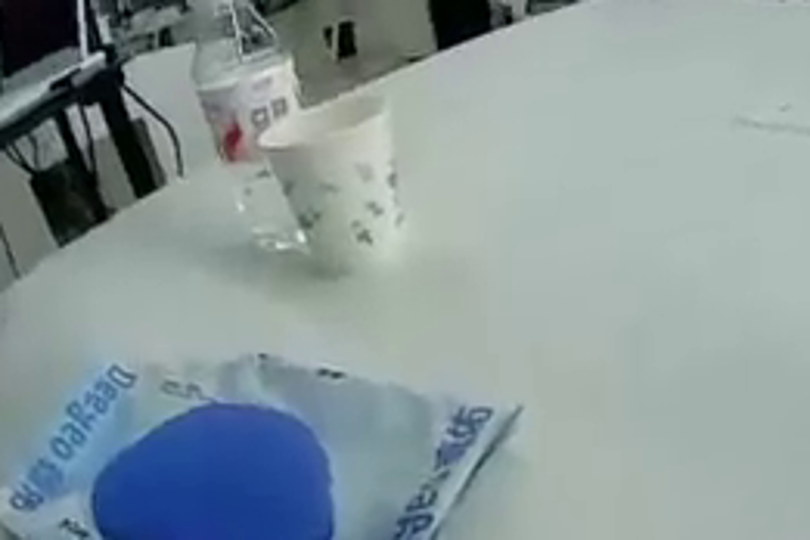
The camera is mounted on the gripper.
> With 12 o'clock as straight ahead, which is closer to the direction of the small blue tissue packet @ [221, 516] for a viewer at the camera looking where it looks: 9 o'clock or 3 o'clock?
9 o'clock
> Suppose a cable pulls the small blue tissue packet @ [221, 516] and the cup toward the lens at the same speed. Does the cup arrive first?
no
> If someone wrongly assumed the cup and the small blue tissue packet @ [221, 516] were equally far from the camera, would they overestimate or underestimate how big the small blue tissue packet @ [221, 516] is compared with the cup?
overestimate
